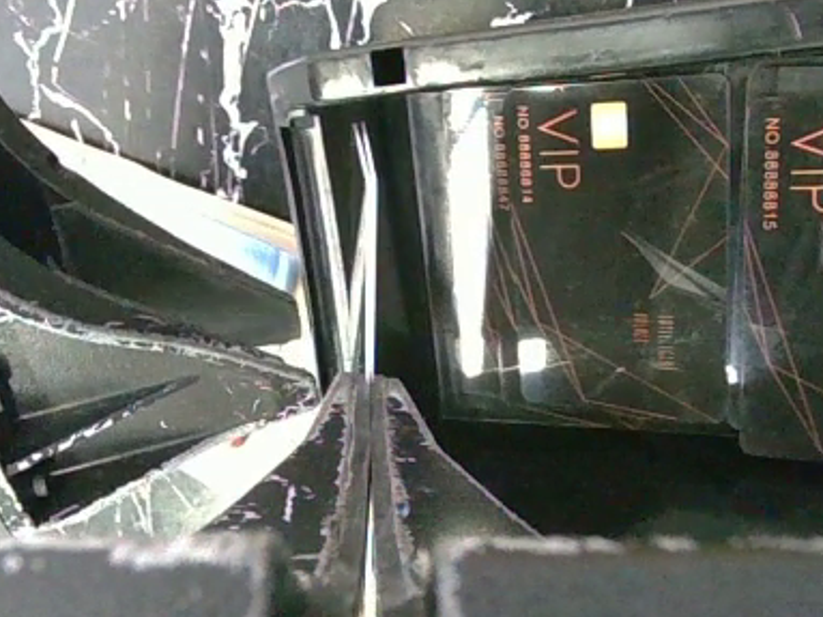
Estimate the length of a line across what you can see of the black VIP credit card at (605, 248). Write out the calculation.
Real size ~ 6.1 cm
Edge pixels: (487, 246), (728, 252)
Size in the image = sqrt((728 - 487)**2 + (252 - 246)**2) = 241 px
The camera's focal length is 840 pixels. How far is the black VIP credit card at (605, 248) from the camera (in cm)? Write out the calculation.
Distance = focal length * real size / size in the image = 840 * 6.1 / 241 = 21.3 cm
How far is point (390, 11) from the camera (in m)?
0.232
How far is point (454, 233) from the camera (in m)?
0.234
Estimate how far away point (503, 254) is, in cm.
22.8
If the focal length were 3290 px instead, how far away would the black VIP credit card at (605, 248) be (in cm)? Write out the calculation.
Distance = focal length * real size / size in the image = 3290 * 6.1 / 241 = 83.3 cm
